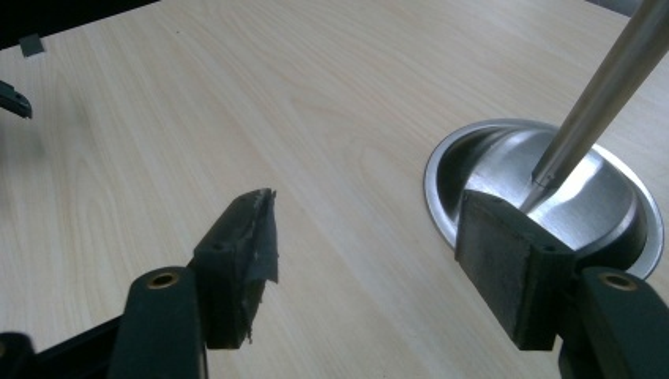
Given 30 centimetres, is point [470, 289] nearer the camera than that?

Yep.

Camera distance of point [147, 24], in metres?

About 0.402 metres.

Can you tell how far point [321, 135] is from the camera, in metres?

It's about 0.276 metres away.

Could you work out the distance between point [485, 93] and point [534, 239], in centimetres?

My estimate is 25.6 centimetres.

